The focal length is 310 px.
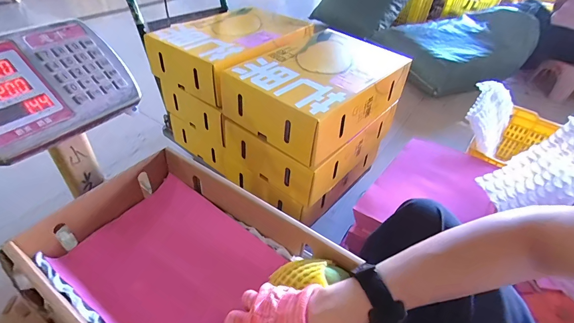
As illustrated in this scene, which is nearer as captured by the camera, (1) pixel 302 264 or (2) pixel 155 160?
(1) pixel 302 264

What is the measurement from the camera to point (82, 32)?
0.51m

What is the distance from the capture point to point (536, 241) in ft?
0.90

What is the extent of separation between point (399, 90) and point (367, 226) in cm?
40.8

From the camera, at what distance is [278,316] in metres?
0.33

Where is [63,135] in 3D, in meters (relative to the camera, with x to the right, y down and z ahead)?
(-0.321, -0.038, 0.451)

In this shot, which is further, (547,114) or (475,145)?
(547,114)

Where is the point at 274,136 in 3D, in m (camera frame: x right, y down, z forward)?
(-0.028, -0.056, 0.689)

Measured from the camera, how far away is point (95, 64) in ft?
1.65

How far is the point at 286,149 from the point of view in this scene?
0.68m

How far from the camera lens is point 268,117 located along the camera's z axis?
67.5 centimetres

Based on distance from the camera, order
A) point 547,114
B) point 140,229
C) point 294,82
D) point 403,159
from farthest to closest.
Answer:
point 547,114
point 403,159
point 294,82
point 140,229

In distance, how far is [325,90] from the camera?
68.0 cm

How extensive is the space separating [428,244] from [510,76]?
2088mm

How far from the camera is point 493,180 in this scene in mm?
738

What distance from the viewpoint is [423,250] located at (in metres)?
0.32

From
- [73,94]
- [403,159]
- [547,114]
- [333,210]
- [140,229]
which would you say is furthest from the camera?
[547,114]

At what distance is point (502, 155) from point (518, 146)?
0.209ft

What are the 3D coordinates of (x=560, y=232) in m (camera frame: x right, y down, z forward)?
(0.231, 0.060, 0.265)

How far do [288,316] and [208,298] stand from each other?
184 millimetres

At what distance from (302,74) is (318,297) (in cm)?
52.6

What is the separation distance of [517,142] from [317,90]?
907 mm
